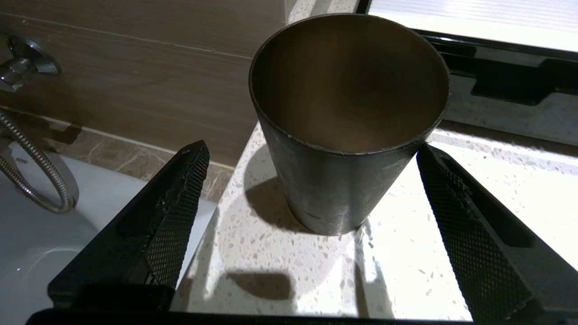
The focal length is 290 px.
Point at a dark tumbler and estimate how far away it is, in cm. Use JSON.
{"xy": [350, 76], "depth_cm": 15.7}
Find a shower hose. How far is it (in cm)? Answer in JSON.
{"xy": [41, 200], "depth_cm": 52.2}
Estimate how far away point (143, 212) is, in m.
0.086
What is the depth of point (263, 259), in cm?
18.9
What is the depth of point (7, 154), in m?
0.552
